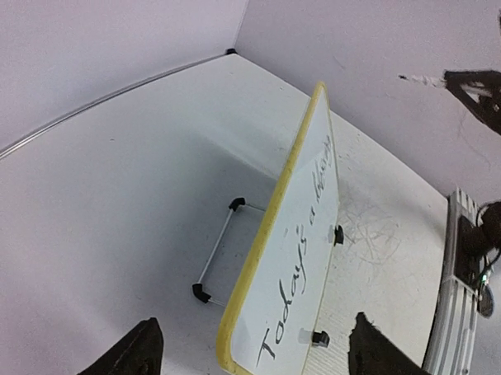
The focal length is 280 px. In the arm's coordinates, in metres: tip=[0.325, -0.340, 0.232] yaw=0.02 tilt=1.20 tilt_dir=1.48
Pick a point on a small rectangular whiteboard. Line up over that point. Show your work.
Small rectangular whiteboard: pixel (270, 315)
Going straight down, the gripper lands at: (237, 350)
Gap right in the image: about 0.025 m
Gap up in the image: about 0.028 m
Image right, in the arm's axes = (cos(yaw), sin(yaw)) = (cos(0.02), sin(0.02)) = (1.000, 0.020)
Image up, in the arm's axes = (-sin(yaw), cos(yaw)) = (-0.020, 1.000)
Move = gap right * image right + gap up * image up = 0.025 * (1.000, 0.020) + 0.028 * (-0.020, 1.000) = (0.024, 0.029) m
Goal = tip + move = (0.325, -0.340) + (0.024, 0.029) = (0.349, -0.311) m
Length of the move = sqrt(0.024^2 + 0.029^2) = 0.038 m
Lined up before moving (within 0.02 m)? 0.038 >= 0.02, so no
